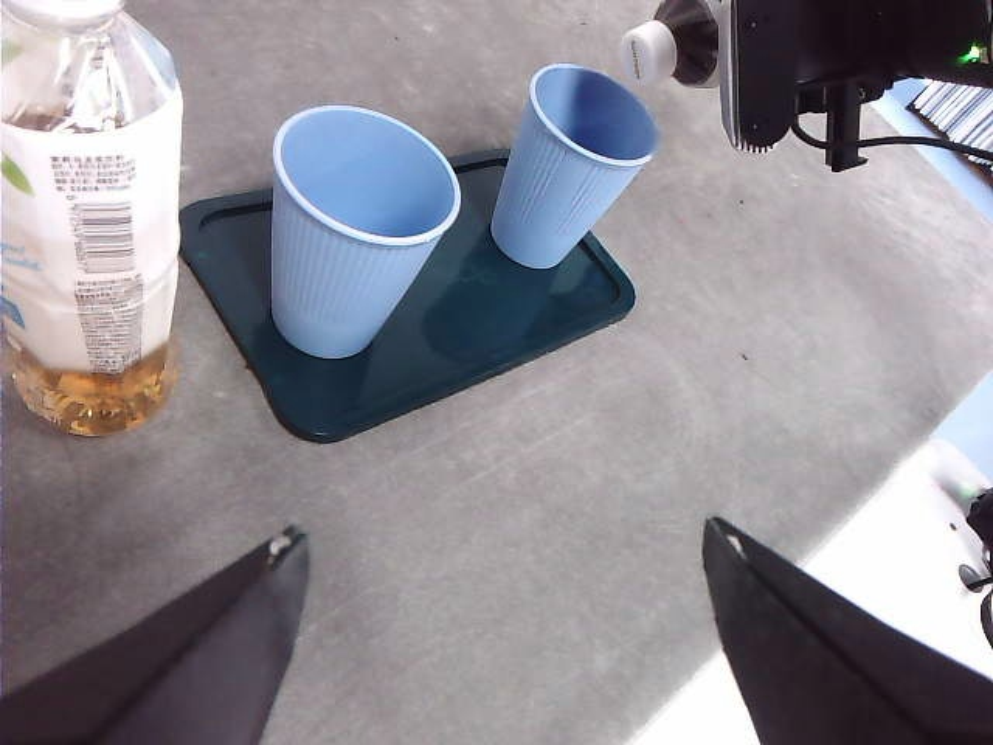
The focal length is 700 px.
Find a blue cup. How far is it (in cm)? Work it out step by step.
Position in the image: (553, 171)
Opposite edges: (550, 266), (605, 75)
Apparent span = √((605 − 550)² + (266 − 75)²) = 199 px
Actual span ≈ 12.4 cm
Distance = focal length × actual span / apparent span = 700 × 12.4 / 199 = 43.6 cm
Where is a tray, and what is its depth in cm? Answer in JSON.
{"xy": [477, 314], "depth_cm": 44.0}
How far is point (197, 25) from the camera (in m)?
0.488
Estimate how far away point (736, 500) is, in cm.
44.2
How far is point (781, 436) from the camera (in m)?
0.490
